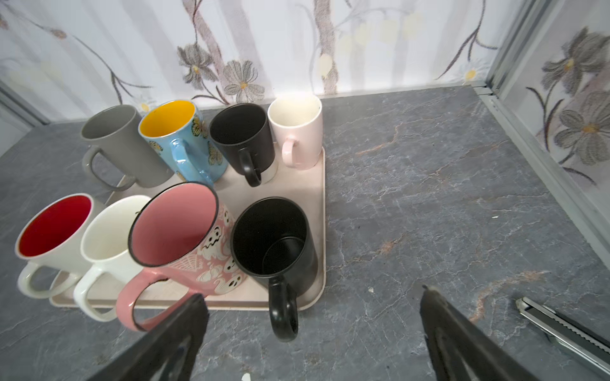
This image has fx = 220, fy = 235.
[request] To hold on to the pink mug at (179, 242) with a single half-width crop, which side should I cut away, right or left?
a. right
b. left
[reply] a
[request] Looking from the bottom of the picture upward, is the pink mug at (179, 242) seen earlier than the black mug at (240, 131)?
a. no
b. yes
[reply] b
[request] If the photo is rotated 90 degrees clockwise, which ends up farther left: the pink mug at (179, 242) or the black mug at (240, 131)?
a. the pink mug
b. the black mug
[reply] a
